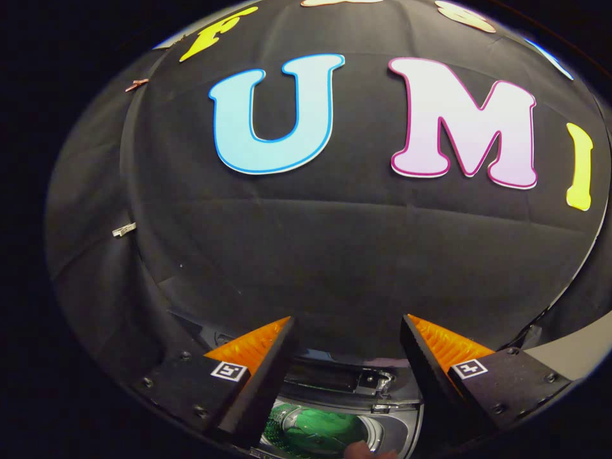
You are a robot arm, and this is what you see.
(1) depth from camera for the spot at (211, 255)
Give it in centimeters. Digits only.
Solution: 60.2
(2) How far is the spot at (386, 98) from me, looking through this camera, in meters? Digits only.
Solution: 0.293
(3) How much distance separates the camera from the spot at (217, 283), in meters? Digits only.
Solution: 0.664
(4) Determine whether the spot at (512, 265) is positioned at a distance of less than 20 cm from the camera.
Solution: no
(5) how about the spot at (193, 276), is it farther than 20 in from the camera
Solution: yes
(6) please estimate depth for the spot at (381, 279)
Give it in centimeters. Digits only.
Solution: 46.0
